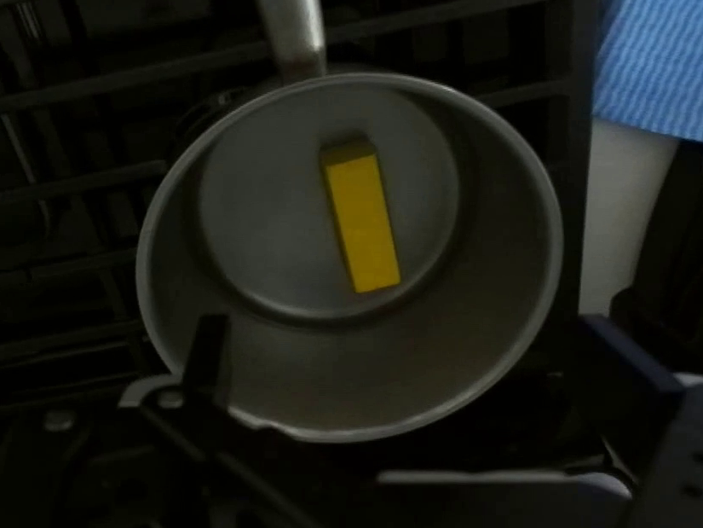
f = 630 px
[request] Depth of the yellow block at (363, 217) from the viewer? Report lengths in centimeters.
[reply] 33.9
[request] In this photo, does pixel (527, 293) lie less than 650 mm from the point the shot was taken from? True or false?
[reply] true
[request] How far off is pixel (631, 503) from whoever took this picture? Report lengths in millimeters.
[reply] 84
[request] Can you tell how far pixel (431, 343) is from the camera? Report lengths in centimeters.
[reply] 36.9
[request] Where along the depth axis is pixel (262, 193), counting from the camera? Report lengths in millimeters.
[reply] 354
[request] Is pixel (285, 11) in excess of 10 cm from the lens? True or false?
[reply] true
